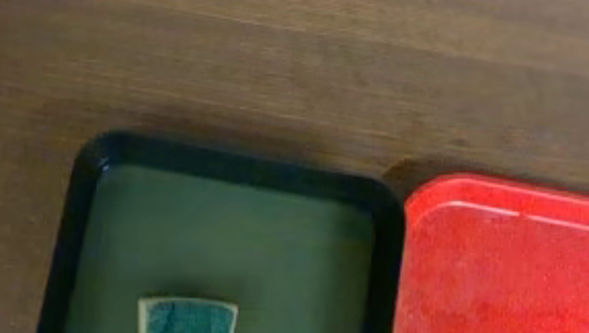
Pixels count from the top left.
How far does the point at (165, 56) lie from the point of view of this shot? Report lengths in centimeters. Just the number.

43.2

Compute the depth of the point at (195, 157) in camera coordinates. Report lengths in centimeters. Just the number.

38.6

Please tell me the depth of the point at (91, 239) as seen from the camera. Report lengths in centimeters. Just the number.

38.2

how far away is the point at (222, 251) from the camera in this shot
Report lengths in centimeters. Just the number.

39.3

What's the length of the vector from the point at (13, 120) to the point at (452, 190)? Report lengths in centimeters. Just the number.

27.4

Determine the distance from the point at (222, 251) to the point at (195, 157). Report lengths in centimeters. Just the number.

5.8

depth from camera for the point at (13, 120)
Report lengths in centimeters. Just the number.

40.3

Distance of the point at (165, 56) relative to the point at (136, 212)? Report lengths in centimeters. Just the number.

10.6

